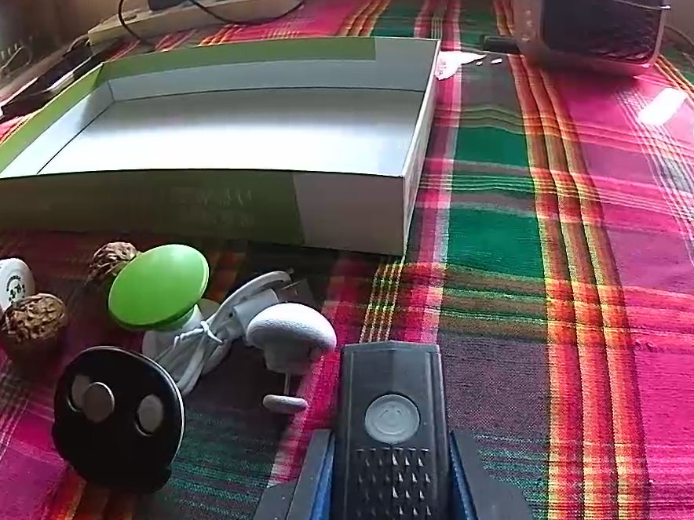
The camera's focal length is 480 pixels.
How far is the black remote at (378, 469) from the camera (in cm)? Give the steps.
Physical span ≈ 2.6 cm
Edges: (334, 469), (450, 469)
Apparent span = 450 - 334 = 116 px
Depth = focal length · physical span / apparent span = 480 · 2.6 / 116 = 10.8 cm
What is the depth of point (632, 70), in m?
0.293
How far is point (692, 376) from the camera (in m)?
0.141
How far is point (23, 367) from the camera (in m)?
0.150
